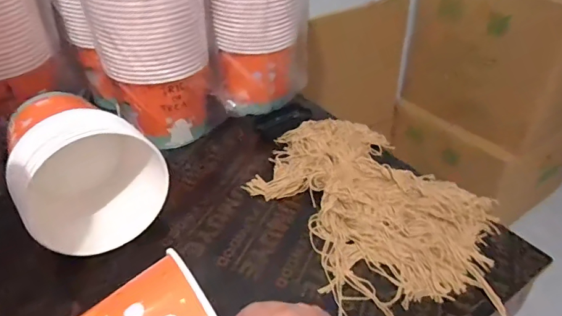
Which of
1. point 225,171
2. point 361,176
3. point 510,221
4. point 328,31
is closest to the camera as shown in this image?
point 361,176

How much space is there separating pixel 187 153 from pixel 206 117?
0.073 m

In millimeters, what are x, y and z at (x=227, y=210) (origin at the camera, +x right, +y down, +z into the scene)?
(-78, 77, 632)

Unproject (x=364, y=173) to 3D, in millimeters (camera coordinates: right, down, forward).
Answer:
(121, 22, 622)

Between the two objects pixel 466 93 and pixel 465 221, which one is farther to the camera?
pixel 466 93

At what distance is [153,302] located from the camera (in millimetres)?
329

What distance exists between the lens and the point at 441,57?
1.562 m

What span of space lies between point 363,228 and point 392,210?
0.051 metres

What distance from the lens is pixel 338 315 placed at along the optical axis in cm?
48.8

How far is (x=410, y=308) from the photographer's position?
49.4 centimetres

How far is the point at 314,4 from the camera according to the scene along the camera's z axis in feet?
6.604

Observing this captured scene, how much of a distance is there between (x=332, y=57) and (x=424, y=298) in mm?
1724

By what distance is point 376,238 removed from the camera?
1.823 feet

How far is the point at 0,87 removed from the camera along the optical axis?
703 mm

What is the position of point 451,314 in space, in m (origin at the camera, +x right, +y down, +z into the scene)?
(0.193, 0.177, 0.486)

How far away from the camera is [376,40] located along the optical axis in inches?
74.68

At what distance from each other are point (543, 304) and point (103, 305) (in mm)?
1662

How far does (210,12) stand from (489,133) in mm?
1237

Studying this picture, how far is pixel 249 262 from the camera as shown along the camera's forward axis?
1.836 ft

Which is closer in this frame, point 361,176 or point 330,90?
point 361,176

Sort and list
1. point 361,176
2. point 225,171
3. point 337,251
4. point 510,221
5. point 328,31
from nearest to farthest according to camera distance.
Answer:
point 337,251, point 361,176, point 225,171, point 510,221, point 328,31

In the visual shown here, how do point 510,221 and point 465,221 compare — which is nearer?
point 465,221

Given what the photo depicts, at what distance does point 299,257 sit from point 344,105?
1.703 meters
